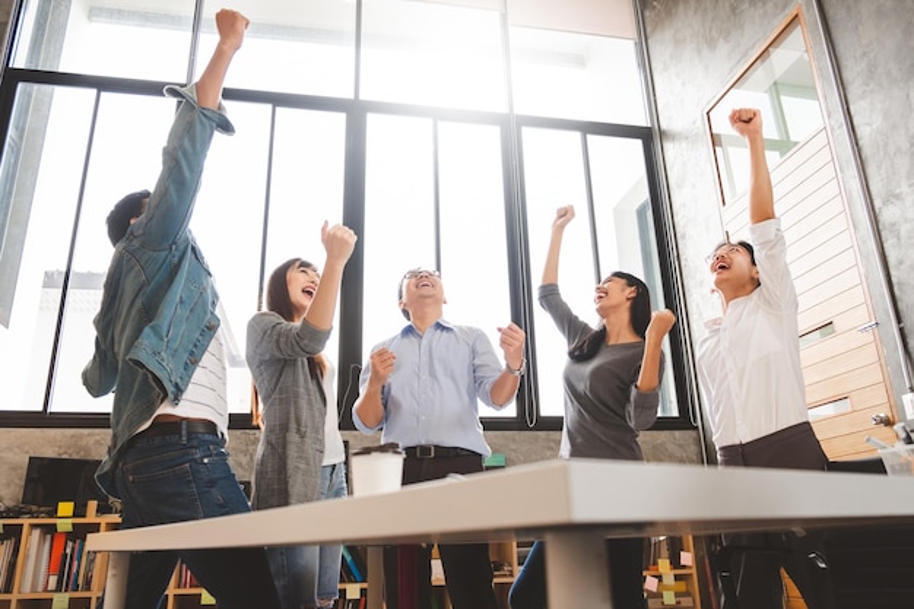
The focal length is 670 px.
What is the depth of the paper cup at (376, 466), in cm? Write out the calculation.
Endpoints: (349, 469), (402, 469)
True size ≈ 6.5 cm
Size in pixels = 402 - 349 = 53 px
Distance from the camera = focal length × true size / size in pixels = 670 × 6.5 / 53 = 82.2 cm
